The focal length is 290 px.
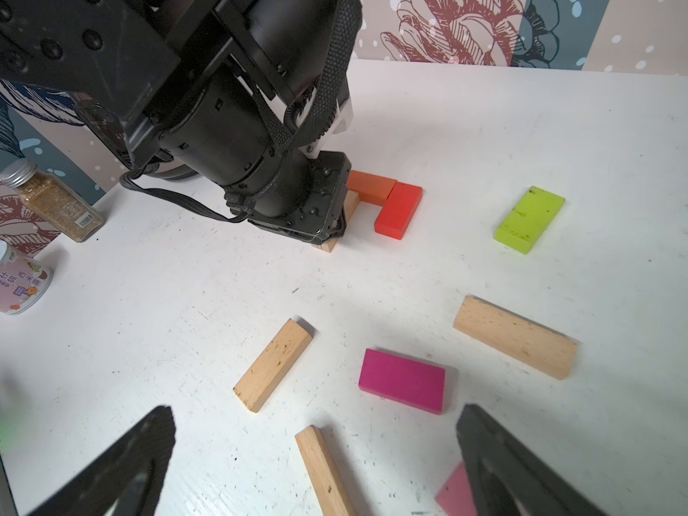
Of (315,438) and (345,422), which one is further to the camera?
(345,422)

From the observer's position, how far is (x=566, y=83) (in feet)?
1.280

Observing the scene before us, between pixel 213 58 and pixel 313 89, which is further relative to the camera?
pixel 313 89

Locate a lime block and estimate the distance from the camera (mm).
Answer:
(530, 219), 278 mm

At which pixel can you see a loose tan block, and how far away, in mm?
(324, 469), 194 mm

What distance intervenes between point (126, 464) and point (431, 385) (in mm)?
197

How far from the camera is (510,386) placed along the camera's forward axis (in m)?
0.226

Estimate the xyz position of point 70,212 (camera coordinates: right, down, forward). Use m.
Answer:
(-0.399, -0.061, 0.383)

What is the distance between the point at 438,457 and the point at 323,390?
9.3 centimetres

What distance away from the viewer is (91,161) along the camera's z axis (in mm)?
498

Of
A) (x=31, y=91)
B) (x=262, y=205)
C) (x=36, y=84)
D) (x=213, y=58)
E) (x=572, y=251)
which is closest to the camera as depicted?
(x=36, y=84)

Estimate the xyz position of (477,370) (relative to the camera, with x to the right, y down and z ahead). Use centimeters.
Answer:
(10.1, 8.1, 23.5)

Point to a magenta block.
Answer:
(402, 379)

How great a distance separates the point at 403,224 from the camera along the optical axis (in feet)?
0.991

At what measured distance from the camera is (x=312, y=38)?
0.462 feet

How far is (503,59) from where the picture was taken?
0.462 metres

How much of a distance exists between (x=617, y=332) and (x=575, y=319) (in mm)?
25

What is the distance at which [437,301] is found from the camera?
0.268 m

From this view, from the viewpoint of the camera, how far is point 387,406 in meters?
0.231

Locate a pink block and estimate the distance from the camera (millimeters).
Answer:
(458, 492), 186 millimeters

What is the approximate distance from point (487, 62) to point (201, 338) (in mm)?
552
